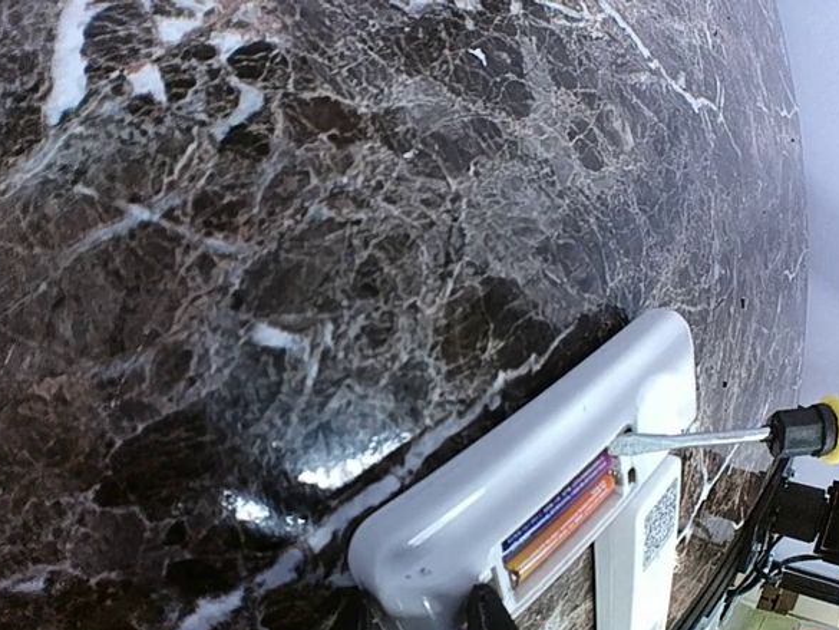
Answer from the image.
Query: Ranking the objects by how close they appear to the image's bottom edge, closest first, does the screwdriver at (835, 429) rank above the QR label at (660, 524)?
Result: no
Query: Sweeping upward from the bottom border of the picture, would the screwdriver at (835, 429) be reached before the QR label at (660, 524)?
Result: no
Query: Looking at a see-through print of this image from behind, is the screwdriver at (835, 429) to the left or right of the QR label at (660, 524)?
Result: left
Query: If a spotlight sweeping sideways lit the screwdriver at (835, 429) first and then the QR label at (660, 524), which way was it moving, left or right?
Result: left
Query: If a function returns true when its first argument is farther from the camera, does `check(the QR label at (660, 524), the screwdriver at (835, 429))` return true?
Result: yes
